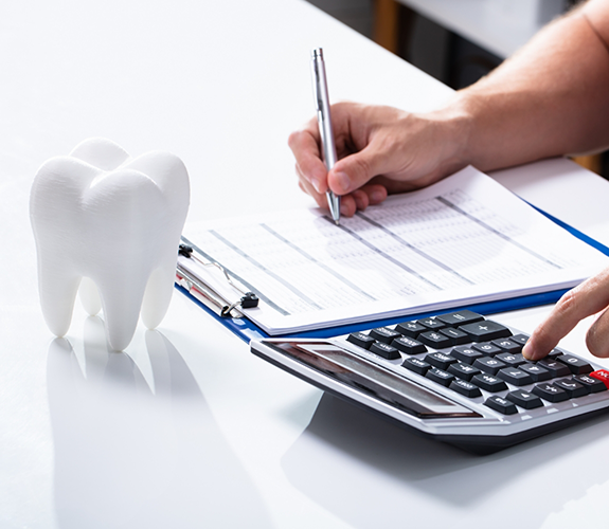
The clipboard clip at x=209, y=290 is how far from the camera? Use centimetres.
82.6 cm.
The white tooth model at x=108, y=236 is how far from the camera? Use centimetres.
70.5 cm.
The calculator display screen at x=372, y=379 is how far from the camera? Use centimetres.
68.9 cm.
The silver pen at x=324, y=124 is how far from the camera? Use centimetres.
102.9 cm.
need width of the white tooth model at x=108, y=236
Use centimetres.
11.4 cm.
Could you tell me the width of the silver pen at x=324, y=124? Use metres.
0.009 m.
